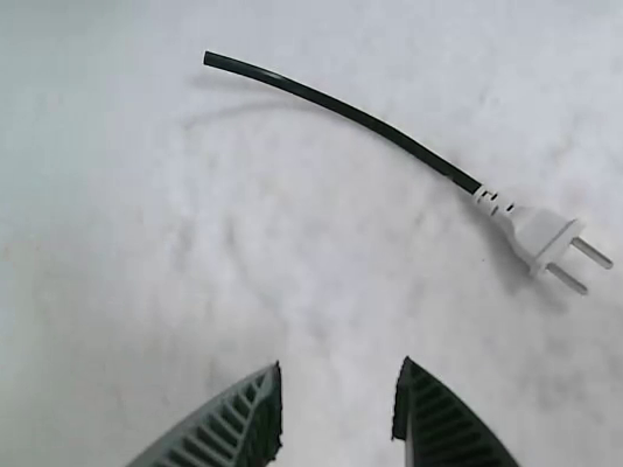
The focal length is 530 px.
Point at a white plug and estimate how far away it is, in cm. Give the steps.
Location: (540, 234)
Opposite edges: (528, 266), (550, 210)
Size in pixels = √((550 − 528)² + (266 − 210)²) = 60 px
Actual size ≈ 2.1 cm
Distance = focal length × actual size / size in pixels = 530 × 2.1 / 60 = 18.6 cm
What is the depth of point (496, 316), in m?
0.19
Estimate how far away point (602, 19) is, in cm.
22.0
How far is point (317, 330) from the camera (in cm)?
19.7
